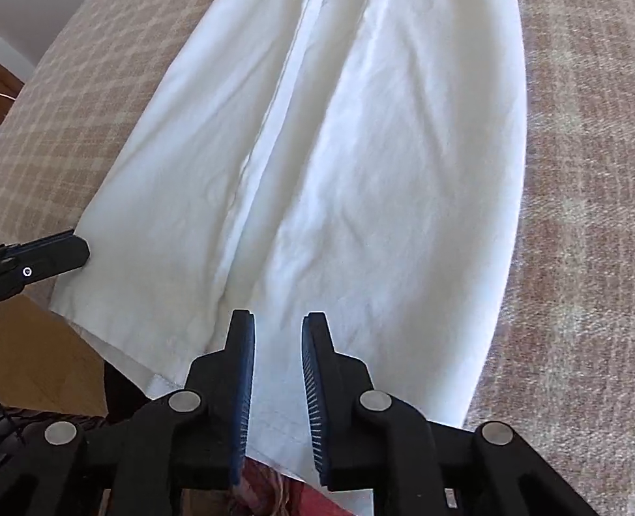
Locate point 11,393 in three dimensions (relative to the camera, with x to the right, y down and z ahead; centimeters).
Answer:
(-78.7, 38.3, 79.3)

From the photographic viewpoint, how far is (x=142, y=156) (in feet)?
0.724

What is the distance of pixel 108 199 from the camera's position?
0.217 m

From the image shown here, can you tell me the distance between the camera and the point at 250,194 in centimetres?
17.9

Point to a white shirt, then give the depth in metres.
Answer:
[373,123], 0.168 metres

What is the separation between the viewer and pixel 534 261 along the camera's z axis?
0.126 metres

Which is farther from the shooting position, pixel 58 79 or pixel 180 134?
pixel 58 79

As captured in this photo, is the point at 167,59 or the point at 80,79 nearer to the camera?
the point at 167,59

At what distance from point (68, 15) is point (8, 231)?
44.73 inches

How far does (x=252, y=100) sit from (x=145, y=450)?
18.5 cm

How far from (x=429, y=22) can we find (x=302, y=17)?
0.076 m

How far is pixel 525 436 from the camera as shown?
110 mm

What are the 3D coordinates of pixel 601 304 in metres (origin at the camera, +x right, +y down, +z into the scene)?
(0.096, 0.018, 0.111)

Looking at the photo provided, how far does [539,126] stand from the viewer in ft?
0.457

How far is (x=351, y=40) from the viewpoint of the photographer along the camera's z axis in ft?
0.623

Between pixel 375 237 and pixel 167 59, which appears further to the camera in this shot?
pixel 167 59

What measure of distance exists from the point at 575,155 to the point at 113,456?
17.2 centimetres

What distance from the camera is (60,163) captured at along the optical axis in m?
0.278
